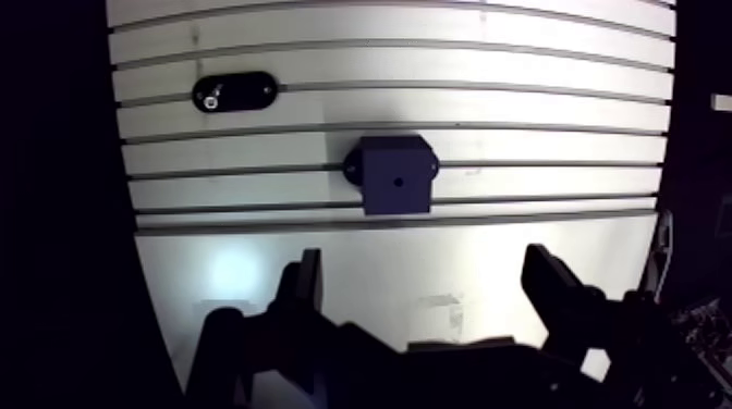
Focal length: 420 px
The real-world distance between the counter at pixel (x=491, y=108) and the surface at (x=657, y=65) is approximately 293 mm.
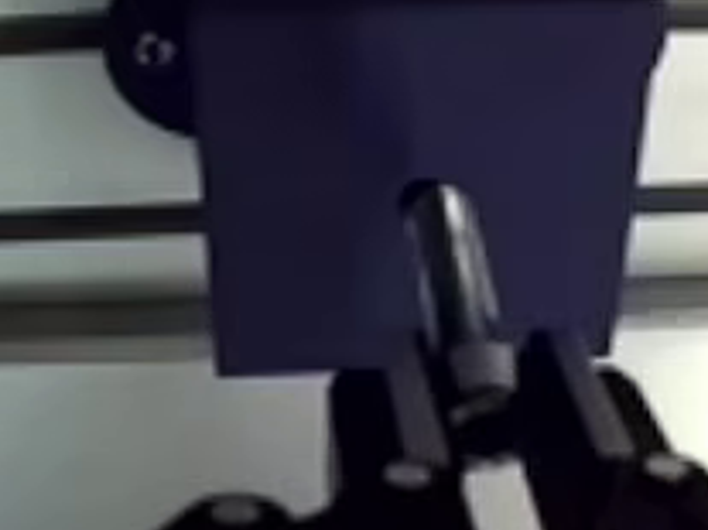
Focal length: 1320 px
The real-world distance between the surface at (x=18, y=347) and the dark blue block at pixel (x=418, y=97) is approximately 147 mm.
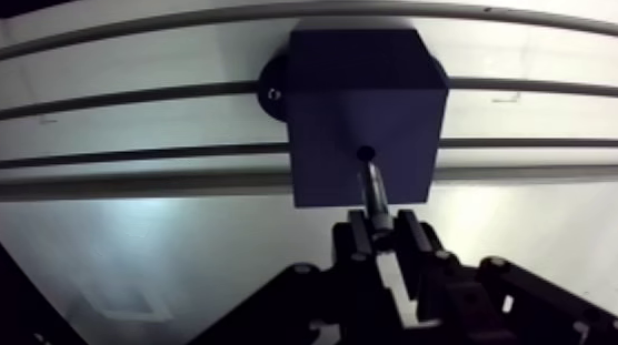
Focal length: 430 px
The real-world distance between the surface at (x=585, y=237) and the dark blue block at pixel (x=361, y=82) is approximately 317 mm.
